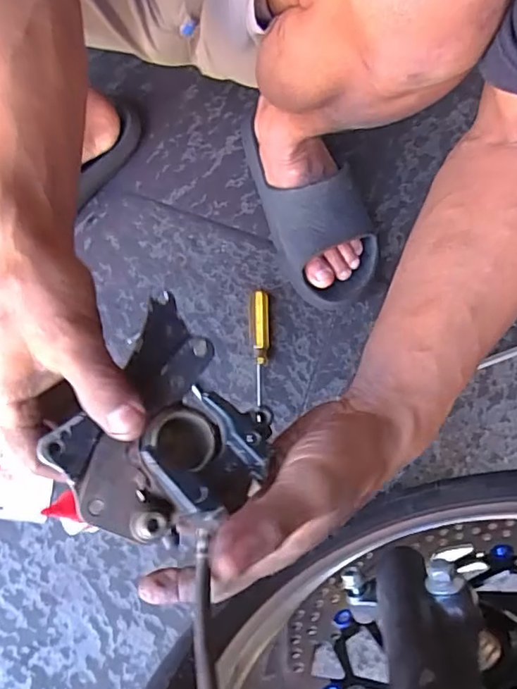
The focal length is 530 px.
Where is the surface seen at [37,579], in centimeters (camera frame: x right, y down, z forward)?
(-22.7, 24.2, 54.9)

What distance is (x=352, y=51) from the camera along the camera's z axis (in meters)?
0.302

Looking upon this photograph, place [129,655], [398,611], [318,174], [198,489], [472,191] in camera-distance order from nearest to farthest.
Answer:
1. [198,489]
2. [398,611]
3. [472,191]
4. [129,655]
5. [318,174]

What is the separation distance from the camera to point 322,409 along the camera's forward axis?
32.2 centimetres

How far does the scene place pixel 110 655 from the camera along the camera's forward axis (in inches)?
20.97

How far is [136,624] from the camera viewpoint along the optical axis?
0.540m

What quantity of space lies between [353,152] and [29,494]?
1.787ft

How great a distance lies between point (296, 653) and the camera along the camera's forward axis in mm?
356

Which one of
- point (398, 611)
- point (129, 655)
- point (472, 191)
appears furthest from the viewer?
point (129, 655)

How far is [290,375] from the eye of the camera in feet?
2.005

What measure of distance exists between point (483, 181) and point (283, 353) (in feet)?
1.047

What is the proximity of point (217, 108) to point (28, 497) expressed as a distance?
522 millimetres

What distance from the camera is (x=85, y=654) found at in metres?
0.532

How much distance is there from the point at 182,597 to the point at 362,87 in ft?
1.047

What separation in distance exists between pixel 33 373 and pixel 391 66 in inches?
9.74

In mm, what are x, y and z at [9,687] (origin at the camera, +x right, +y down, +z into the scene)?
(-244, 337, 523)

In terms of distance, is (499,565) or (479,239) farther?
(499,565)

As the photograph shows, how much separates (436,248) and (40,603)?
509mm

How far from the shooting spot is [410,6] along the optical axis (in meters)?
0.249

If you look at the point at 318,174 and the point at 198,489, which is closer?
the point at 198,489

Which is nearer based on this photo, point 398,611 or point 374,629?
point 398,611

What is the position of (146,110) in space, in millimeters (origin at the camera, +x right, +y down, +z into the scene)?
(-143, -301, 685)

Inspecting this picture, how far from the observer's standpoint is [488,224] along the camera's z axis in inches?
12.81
